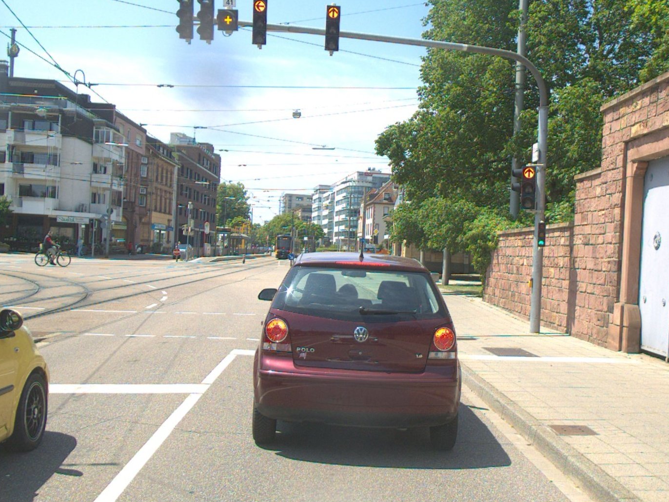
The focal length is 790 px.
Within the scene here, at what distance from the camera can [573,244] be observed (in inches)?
609

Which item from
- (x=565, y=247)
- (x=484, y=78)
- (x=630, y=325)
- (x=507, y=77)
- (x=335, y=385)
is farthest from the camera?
(x=507, y=77)

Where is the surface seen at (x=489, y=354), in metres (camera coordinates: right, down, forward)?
(2.29, 1.45, 11.54)

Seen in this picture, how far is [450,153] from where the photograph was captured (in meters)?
26.9

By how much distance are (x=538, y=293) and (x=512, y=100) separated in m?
12.6

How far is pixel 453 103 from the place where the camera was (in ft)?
80.8

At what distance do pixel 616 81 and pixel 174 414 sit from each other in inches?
814

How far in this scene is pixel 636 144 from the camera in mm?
12252

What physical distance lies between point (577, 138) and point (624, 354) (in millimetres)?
9828

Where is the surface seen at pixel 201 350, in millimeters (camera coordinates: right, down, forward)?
(-1914, 1362, 11361)

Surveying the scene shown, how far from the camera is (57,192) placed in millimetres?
70337

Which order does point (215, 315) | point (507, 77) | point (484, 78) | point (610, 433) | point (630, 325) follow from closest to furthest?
1. point (610, 433)
2. point (630, 325)
3. point (215, 315)
4. point (484, 78)
5. point (507, 77)

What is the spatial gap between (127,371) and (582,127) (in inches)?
588

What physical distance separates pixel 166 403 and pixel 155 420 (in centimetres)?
75

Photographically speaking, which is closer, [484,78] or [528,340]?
[528,340]

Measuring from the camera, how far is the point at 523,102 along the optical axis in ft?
86.5

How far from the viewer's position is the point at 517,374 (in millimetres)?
9463

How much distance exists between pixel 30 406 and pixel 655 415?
5220mm

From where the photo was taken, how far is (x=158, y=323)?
49.0ft

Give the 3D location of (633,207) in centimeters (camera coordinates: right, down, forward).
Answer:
(475, -66, 1238)

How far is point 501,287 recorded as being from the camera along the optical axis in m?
21.7

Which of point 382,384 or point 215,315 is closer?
point 382,384

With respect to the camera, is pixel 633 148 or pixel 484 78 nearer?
pixel 633 148
